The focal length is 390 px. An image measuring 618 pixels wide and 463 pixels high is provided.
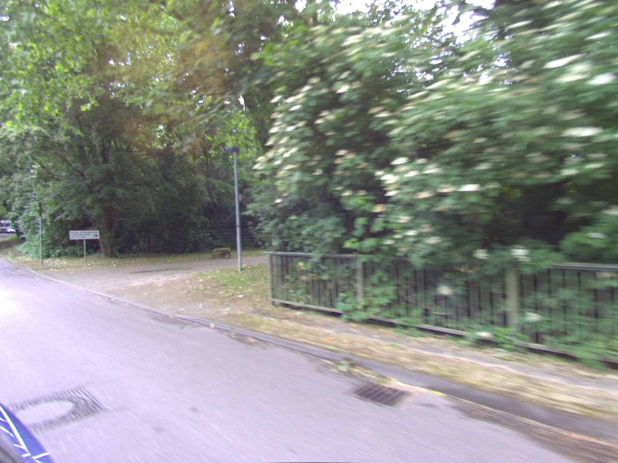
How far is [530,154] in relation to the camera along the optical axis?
3798 millimetres

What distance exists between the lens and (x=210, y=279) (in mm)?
11093

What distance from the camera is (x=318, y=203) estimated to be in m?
6.54

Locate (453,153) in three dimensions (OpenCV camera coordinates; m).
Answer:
(1.67, -0.88, 4.40)

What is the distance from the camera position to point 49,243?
22554mm

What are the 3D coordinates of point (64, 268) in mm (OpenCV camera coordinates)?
(-10426, 1533, 16616)

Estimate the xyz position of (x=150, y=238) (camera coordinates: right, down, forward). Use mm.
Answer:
(-9073, 406, 22262)

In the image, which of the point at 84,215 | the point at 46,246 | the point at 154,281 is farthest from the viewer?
the point at 46,246

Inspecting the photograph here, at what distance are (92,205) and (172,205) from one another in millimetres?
3841

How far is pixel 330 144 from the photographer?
540 centimetres

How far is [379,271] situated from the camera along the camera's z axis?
5384 millimetres

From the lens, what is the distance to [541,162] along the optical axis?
3.53m

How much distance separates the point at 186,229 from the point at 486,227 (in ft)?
67.2

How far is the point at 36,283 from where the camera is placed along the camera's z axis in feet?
39.2

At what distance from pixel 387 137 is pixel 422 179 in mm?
1240

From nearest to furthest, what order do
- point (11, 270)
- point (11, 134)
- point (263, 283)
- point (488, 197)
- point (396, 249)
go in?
point (488, 197)
point (396, 249)
point (263, 283)
point (11, 134)
point (11, 270)

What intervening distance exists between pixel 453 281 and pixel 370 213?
1.53 metres

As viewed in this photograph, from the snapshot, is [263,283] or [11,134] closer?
[263,283]

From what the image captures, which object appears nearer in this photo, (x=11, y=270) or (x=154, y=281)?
(x=154, y=281)

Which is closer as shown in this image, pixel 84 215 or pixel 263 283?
pixel 263 283

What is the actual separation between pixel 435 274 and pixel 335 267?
1.68m

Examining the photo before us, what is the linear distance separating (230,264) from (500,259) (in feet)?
41.3

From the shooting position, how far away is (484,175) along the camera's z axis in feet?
13.2
